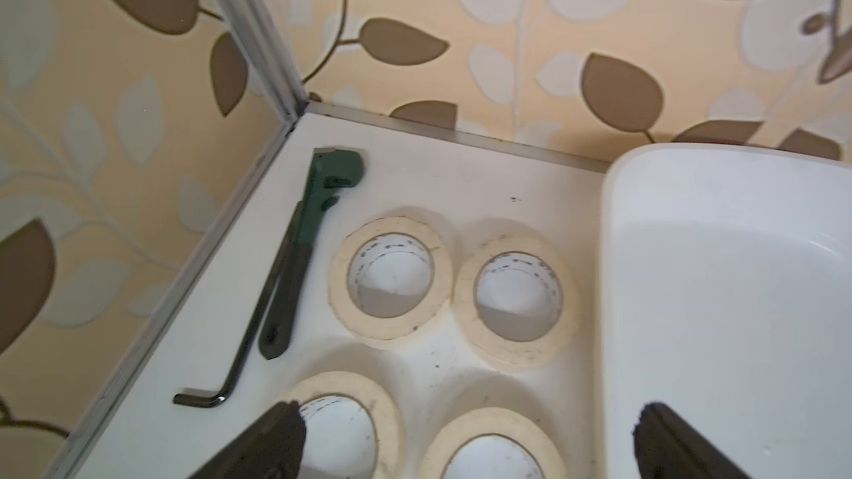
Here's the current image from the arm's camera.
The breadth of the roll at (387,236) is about 11 centimeters.
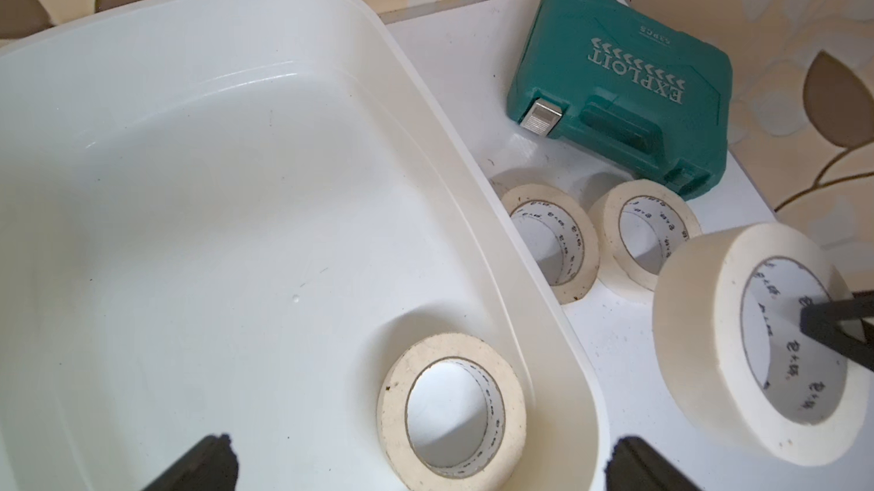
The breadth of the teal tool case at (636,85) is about 24 centimeters.
